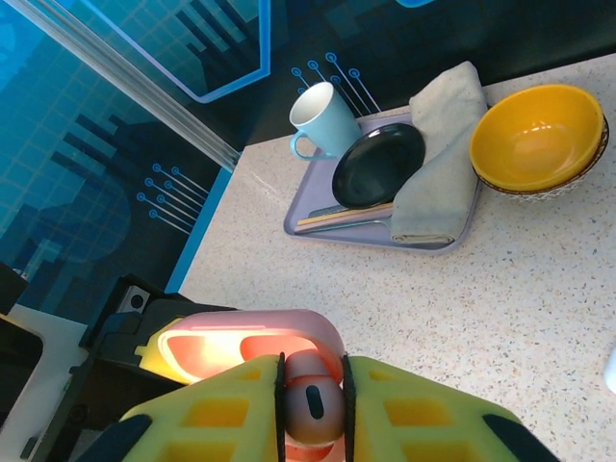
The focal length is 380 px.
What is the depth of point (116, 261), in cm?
75.0
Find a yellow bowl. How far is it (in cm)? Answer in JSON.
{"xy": [537, 141], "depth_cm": 38.2}
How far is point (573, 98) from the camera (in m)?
0.347
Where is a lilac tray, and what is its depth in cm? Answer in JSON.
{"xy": [321, 183], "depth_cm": 62.9}
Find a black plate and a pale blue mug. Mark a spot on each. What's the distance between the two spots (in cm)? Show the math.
Black plate: at (377, 166), depth: about 55.0 cm
Pale blue mug: at (321, 120), depth: about 55.4 cm
Offset across the image: about 10.6 cm
Depth offset = 55.4 - 55.0 = 0.4 cm
Distance = sqrt(offset across the image^2 + depth offset^2) = sqrt(10.6^2 + 0.4^2) = 10.6 cm
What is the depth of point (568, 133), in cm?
36.2
